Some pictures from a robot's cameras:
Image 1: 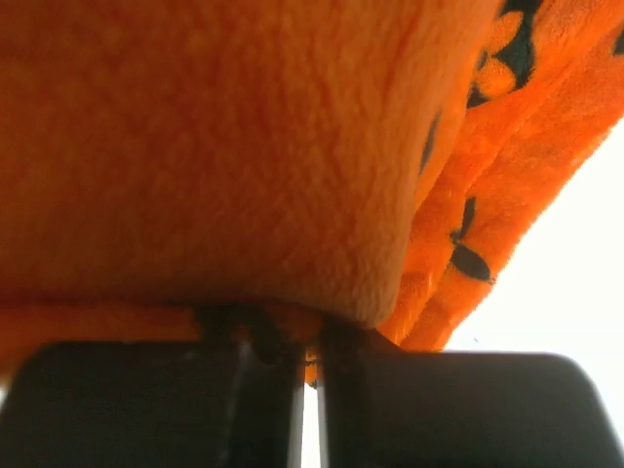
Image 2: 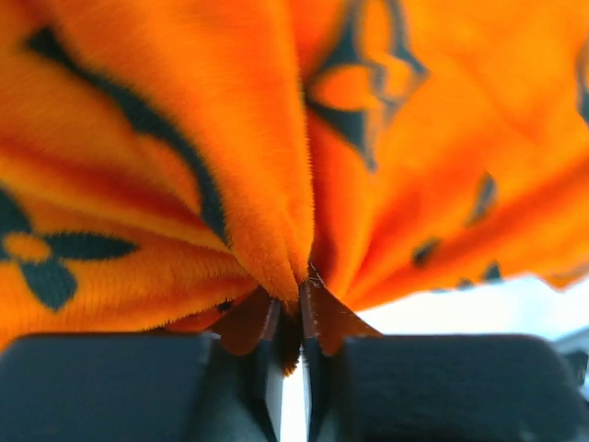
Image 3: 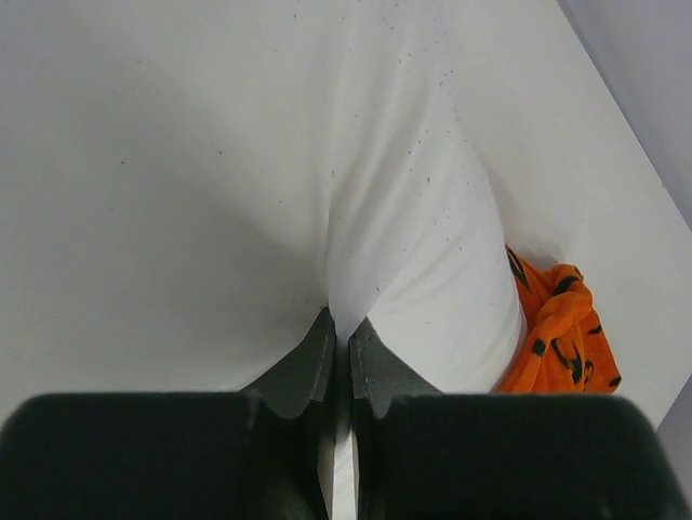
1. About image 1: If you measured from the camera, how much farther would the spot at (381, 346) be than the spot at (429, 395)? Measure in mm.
49 millimeters
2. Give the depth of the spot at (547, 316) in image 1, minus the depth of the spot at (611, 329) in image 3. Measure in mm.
-424 millimeters
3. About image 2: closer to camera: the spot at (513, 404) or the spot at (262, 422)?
the spot at (513, 404)
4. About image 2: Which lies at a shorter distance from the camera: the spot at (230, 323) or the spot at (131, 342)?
the spot at (131, 342)
